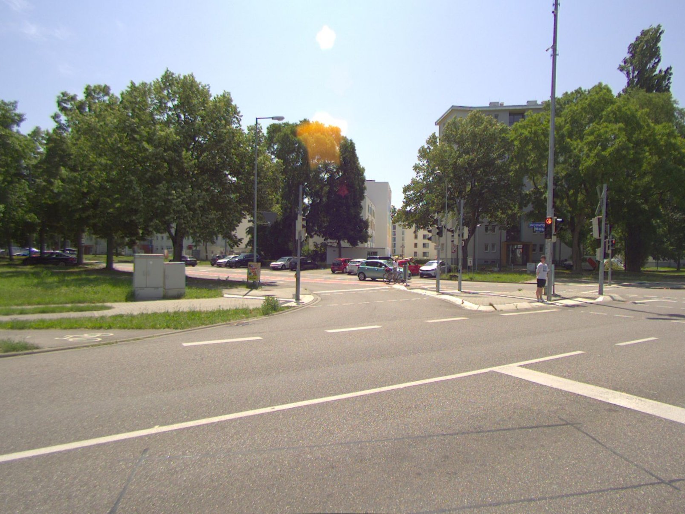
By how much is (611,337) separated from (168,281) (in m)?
14.7

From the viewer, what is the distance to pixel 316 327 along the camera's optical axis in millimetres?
9061

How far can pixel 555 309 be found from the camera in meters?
12.8

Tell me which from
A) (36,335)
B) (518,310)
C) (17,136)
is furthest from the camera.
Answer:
(17,136)

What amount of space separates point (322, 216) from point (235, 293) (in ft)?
179

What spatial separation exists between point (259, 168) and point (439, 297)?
13650 mm

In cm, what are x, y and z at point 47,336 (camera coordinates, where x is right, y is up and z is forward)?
(-557, -143, 797)

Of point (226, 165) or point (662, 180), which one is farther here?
point (662, 180)

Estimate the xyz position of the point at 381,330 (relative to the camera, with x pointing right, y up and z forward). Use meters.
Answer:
(0.82, -1.49, 8.88)

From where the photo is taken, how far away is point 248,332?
8.72 m

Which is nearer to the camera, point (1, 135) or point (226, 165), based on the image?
point (226, 165)

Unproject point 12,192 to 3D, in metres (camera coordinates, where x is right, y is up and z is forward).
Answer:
(-29.18, 5.45, 37.45)

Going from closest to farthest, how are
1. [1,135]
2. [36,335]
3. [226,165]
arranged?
[36,335], [226,165], [1,135]

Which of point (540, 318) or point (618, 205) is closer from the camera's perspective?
point (540, 318)

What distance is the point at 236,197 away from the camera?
96.4ft

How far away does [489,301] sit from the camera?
1353cm

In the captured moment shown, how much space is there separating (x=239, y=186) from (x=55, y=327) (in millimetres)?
19284

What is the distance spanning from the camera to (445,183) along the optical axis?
4894cm

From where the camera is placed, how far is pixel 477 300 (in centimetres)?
1372

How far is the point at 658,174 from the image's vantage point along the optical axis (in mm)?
34902

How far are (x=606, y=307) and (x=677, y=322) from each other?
11.1 ft

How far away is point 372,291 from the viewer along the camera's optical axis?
19.7 m

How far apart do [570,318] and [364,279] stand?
17067 mm
